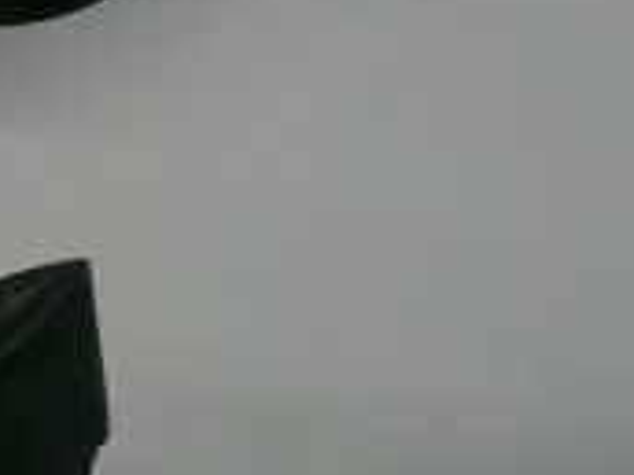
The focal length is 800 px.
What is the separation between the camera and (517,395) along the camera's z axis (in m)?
0.161

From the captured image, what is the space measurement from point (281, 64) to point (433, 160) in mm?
64

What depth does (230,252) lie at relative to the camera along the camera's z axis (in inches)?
7.78

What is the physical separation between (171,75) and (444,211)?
0.101 m

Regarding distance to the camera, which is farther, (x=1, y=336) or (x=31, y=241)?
(x=31, y=241)

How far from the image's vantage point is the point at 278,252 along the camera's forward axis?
196 mm

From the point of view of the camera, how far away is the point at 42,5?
0.277 metres

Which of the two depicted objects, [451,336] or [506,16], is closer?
[451,336]

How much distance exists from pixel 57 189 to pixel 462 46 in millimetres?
124

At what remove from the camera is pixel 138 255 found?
0.658 ft

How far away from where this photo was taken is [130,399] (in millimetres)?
173

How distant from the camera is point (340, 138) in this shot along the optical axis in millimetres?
221

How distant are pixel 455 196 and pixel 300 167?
43 mm

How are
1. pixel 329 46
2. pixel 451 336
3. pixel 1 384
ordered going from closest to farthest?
pixel 1 384
pixel 451 336
pixel 329 46

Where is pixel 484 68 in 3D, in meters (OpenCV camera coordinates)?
(0.050, -0.051, 0.235)

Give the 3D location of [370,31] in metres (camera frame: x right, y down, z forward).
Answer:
(0.018, -0.066, 0.254)

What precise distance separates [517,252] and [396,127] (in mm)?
56

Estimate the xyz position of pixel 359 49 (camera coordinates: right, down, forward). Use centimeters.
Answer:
(1.4, -5.8, 24.9)

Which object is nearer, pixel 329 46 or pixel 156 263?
pixel 156 263

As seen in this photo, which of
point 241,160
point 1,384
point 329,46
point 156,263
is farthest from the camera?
point 329,46

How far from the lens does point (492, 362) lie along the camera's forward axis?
0.548ft

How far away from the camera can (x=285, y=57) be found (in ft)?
0.820

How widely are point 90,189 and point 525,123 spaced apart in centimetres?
11.8
